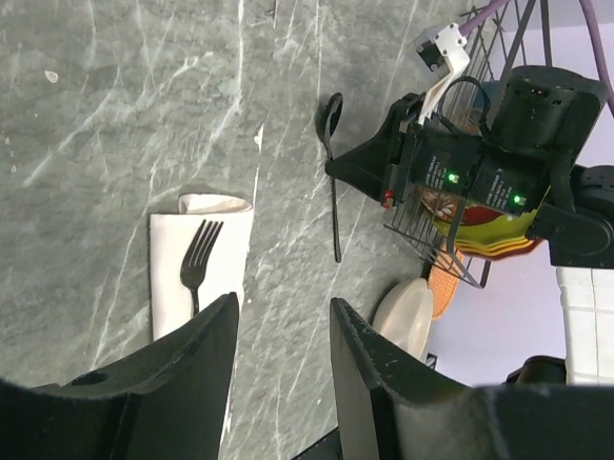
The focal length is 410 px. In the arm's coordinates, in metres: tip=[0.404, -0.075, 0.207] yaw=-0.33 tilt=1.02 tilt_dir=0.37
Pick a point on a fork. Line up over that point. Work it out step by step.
Fork: pixel (193, 267)
Going straight down, the gripper lands at: (61, 225)
Gap right in the picture: about 0.091 m
Gap up in the picture: about -0.051 m
Picture right, in the arm's axes = (cos(yaw), sin(yaw)) = (cos(-0.33), sin(-0.33)) = (0.946, -0.324)
Picture up, in the arm's axes = (-sin(yaw), cos(yaw)) = (0.324, 0.946)
Move = gap right * picture right + gap up * picture up = 0.091 * (0.946, -0.324) + (-0.051) * (0.324, 0.946) = (0.070, -0.078) m
Target = tip + move = (0.404, -0.075) + (0.070, -0.078) = (0.474, -0.153) m
Length of the move = sqrt(0.070^2 + (-0.078)^2) = 0.105 m
Lined up before the move (within 0.02 m)? 0.105 >= 0.02, so no
